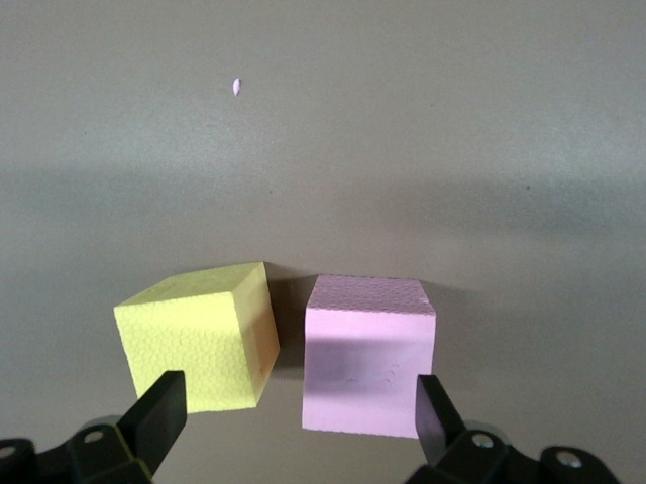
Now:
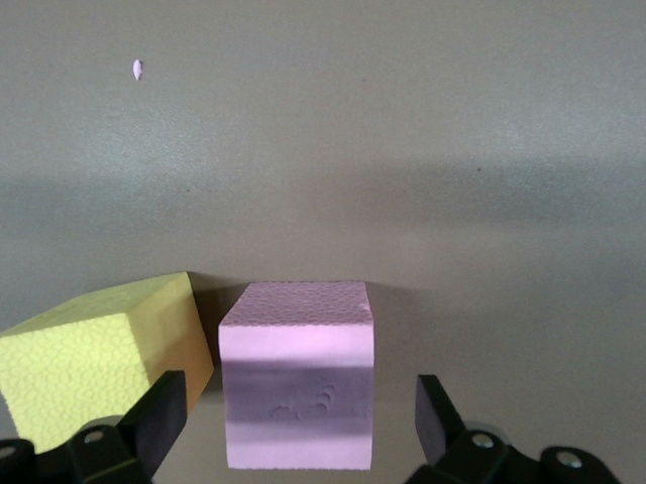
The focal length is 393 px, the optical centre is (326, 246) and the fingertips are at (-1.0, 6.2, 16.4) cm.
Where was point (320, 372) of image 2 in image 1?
[388, 352]
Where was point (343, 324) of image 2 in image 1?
[411, 313]
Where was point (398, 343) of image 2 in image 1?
[444, 336]
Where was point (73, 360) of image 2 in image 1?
[184, 328]
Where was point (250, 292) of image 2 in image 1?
[322, 283]
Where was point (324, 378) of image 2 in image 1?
[391, 358]
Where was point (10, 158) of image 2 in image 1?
[122, 156]
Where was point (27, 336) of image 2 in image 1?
[150, 305]
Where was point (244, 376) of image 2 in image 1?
[323, 352]
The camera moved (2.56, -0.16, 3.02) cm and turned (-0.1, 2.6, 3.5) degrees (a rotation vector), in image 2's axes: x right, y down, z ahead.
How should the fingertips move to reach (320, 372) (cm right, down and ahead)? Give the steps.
Match in image 1: (388, 352)
Lens distortion: small
Corrected for the turn = (388, 352) rotated by (0.1, -2.6, -3.5) degrees = (376, 347)
Disparity in x = 376 - 320 = 56 px
Pixels from centre = 376 - 326 = 50 px
Depth = (focal length * move right - pixels from centre * move ahead) / disparity = (393 * 2.56 - 50 * 3.02) / 56 = (1006.08 - 151) / 56 = 855.08 / 56 = 15.3 cm
Right of the camera = (x - centre x) * depth / focal length = (320 - 326) * 15.3 / 393 = -0.2 cm
Down from the camera = (y - centre y) * depth / focal length = (372 - 246) * 15.3 / 393 = 4.9 cm
From the fingertips = (right, down, depth) - fingertips = (-0.2, 4.9, 15.3) - (-1.0, 6.2, 16.4) = (0.8, -1.3, -1.1) cm
Between the fingers? maybe
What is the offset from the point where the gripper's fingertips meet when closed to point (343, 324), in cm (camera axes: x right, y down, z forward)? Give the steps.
Match in image 1: (411, 313)
Lens distortion: small
Corrected for the turn = (411, 313) rotated by (0.1, -2.6, -3.5) degrees = (396, 307)
Disparity in x = 396 - 343 = 53 px
Pixels from centre = 396 - 326 = 70 px
Depth = (focal length * move right - pixels from centre * move ahead) / disparity = (393 * 2.56 - 70 * 3.02) / 53 = (1006.08 - 211.4) / 53 = 794.68 / 53 = 15.0 cm
Right of the camera = (x - centre x) * depth / focal length = (343 - 326) * 15.0 / 393 = 0.6 cm
Down from the camera = (y - centre y) * depth / focal length = (324 - 246) * 15.0 / 393 = 3.0 cm
From the fingertips = (right, down, depth) - fingertips = (0.6, 3.0, 15.0) - (-1.0, 6.2, 16.4) = (1.6, -3.2, -1.4) cm
Between the fingers? no
